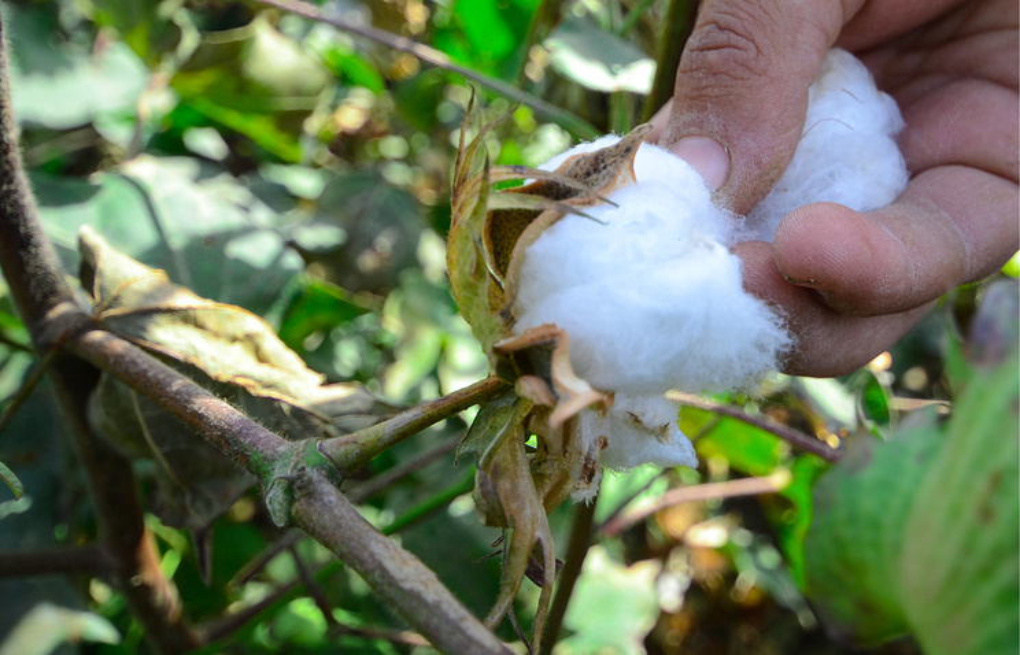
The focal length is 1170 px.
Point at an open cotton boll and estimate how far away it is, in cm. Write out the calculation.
Pixel: (690, 273)
Endpoints: (579, 417), (879, 92)
Size in the image = √((879 - 579)² + (417 - 92)²) = 442 px
True size ≈ 7.5 cm
Distance = focal length × true size / size in the image = 1170 × 7.5 / 442 = 19.9 cm
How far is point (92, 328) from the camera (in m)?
0.237
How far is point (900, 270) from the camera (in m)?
0.239
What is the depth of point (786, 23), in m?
0.250
